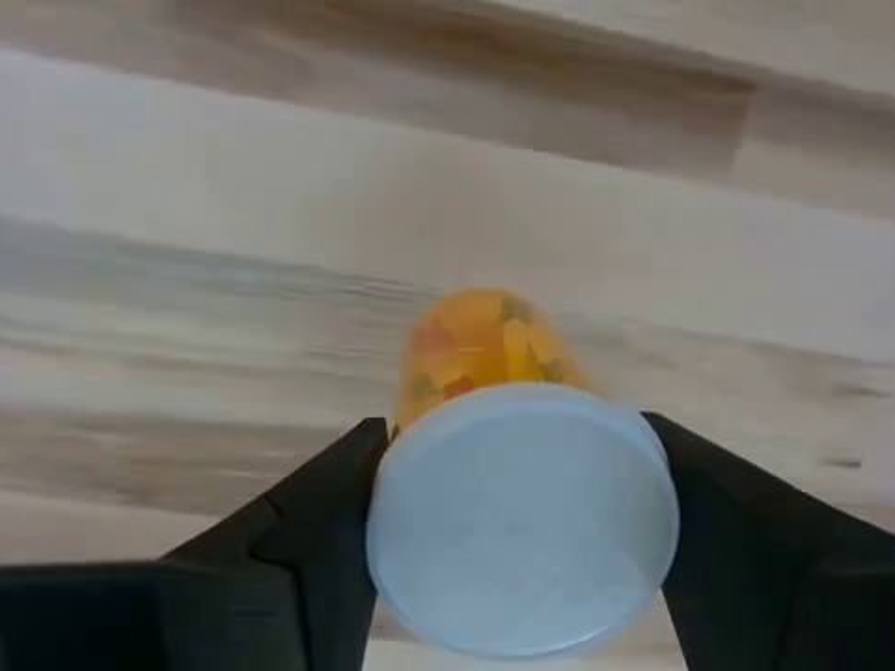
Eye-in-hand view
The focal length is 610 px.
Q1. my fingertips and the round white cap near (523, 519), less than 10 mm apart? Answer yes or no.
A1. No.

